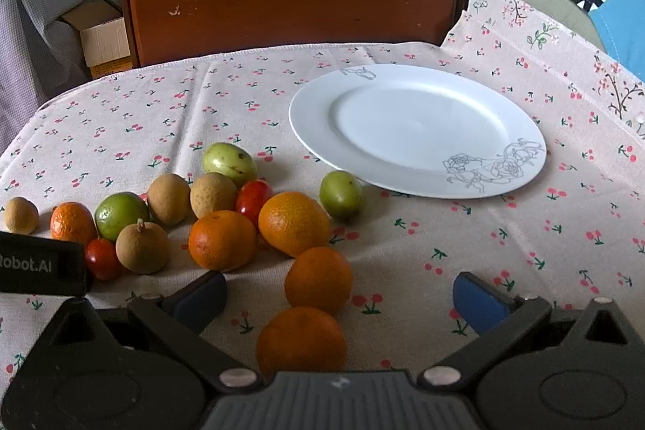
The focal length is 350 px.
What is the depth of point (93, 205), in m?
0.19
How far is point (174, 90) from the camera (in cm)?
32.6
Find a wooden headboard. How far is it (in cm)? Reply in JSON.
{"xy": [293, 2], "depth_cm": 37.8}
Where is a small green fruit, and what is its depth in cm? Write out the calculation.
Position in the image: (341, 195)
Edges: (326, 174), (357, 216)
Size in the image = √((357 - 326)² + (216 - 174)²) = 52 px
True size ≈ 2.9 cm
Distance = focal length × true size / size in the image = 350 × 2.9 / 52 = 19.5 cm
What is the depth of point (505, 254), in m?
0.17
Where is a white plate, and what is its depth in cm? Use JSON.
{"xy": [521, 141], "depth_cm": 24.4}
